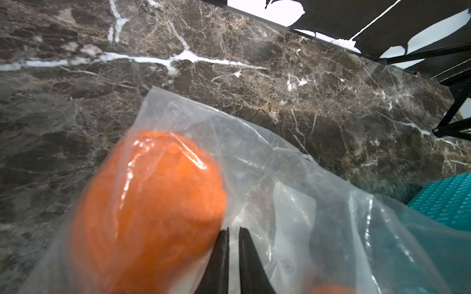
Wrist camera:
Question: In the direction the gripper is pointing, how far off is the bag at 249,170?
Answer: To be level with the bag at 249,170, the gripper must still advance 7.5 cm.

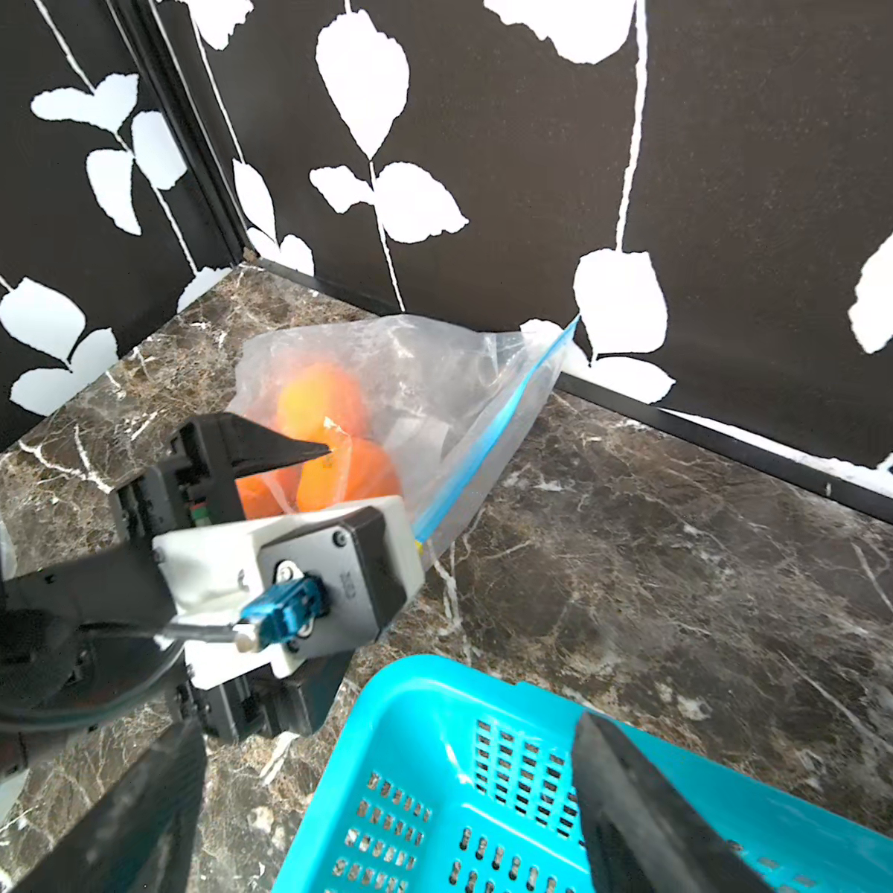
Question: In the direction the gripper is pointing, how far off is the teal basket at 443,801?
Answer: To be level with the teal basket at 443,801, the gripper must still advance 10.4 cm.

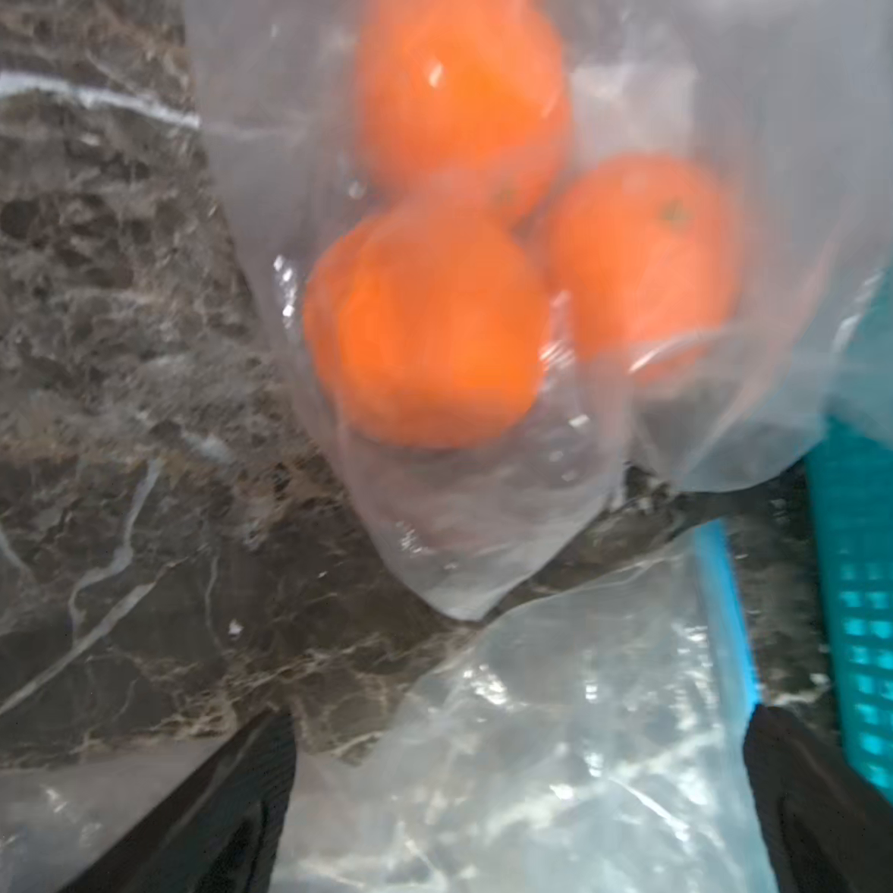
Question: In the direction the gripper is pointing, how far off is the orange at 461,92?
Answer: To be level with the orange at 461,92, the gripper must still advance 11.7 cm.

